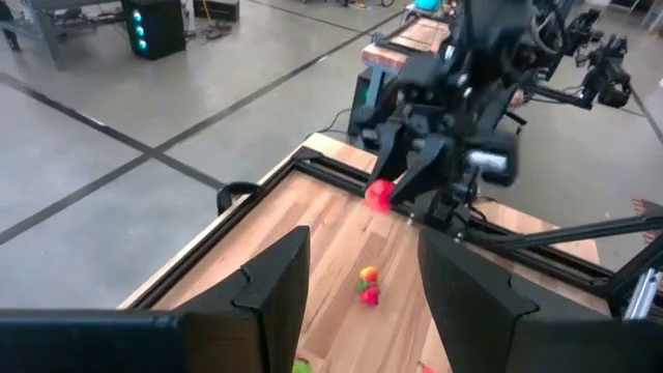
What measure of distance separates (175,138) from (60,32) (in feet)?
6.015

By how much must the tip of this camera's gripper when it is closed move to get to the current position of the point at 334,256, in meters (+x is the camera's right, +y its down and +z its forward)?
(-0.009, 0.111, 0.542)

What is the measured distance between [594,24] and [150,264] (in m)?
2.682

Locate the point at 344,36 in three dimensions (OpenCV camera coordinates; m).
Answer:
(0.146, -2.046, 4.486)

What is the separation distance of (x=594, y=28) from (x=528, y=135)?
1.308 meters

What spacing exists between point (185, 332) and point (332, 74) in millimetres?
3684

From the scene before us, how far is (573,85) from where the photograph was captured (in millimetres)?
1692

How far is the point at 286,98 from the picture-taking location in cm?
299.1

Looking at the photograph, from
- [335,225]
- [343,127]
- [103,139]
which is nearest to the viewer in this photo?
[335,225]

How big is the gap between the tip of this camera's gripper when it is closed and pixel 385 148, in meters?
0.252

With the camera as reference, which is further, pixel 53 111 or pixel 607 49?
pixel 53 111

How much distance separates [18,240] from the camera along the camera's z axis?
1544 mm

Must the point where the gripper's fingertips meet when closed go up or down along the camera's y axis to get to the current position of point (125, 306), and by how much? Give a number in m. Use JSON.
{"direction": "down", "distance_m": 0.158}

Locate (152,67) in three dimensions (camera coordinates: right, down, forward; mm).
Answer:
(-1667, -1120, 3070)

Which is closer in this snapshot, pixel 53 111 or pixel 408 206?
pixel 408 206

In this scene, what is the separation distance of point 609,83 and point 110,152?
8.569 ft

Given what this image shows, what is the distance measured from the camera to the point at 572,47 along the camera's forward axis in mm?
1974

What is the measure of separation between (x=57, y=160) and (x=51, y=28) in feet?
5.086

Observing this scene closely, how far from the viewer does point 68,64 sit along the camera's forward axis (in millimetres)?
2878

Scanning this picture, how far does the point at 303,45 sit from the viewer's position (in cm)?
404.1

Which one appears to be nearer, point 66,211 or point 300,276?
point 300,276

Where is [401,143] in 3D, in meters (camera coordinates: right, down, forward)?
(0.072, -0.049, 0.358)

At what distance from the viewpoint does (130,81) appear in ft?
9.282

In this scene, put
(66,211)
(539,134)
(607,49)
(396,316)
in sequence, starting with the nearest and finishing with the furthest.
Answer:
1. (396,316)
2. (607,49)
3. (66,211)
4. (539,134)

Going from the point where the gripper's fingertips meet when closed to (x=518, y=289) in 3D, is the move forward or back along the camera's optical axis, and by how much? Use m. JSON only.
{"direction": "back", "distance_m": 0.043}

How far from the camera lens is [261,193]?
28.94 inches

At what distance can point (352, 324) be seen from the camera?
55.1cm
